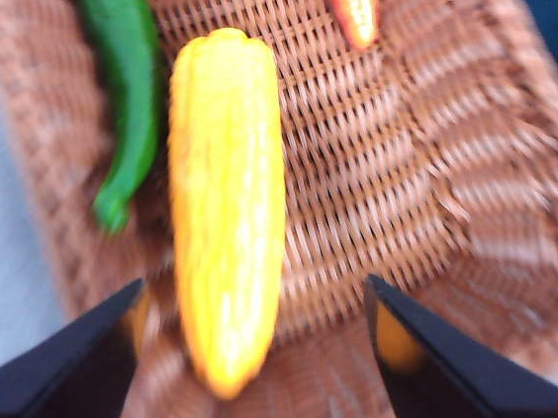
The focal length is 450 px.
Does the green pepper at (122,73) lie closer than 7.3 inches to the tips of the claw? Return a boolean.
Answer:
true
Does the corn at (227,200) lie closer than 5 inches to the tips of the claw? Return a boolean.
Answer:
true
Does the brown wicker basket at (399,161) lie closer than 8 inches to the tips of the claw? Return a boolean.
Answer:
true
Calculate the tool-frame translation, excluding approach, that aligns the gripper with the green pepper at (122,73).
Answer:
left by 2.4 inches; up by 1.8 inches
